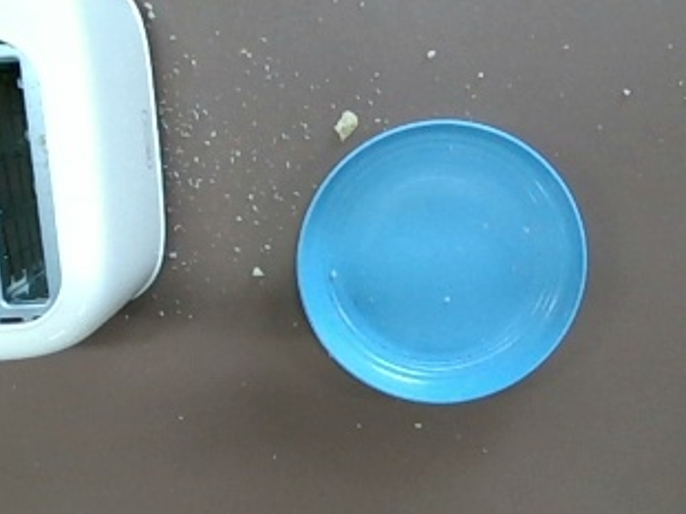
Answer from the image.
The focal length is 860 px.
**If I push the white toaster from its right side, will it move toward the centre or away from the centre of the photo? Format: JSON**
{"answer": "away from the centre"}

**After a quarter turn to the left, which edge would the white toaster be closer to, the top or bottom? Format: JSON**
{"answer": "bottom"}

